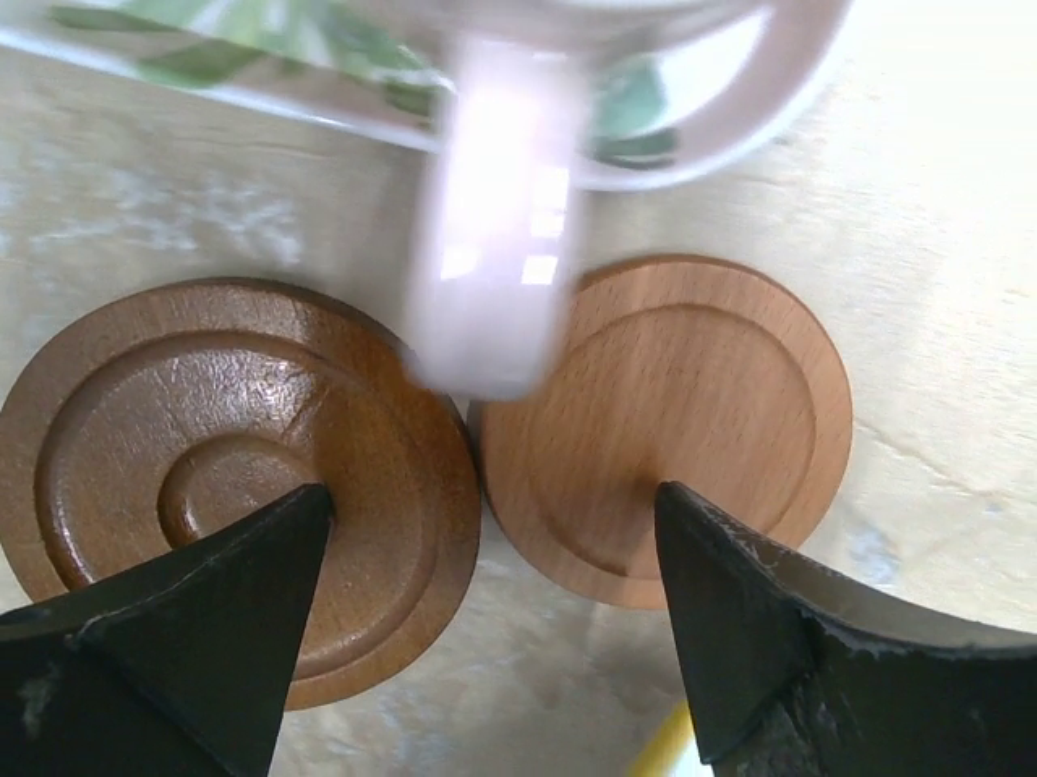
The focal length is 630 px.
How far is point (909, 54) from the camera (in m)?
0.135
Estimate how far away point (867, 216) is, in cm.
14.5
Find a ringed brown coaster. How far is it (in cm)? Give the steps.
Position in the image: (697, 376)
Opposite edges: (557, 582), (788, 292)
Size in pixels = √((788 - 557)² + (582 - 292)²) = 371 px
Actual size ≈ 8.9 cm
Depth = focal length · actual size / size in pixels = 630 · 8.9 / 371 = 15.1 cm
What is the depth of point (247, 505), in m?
0.145
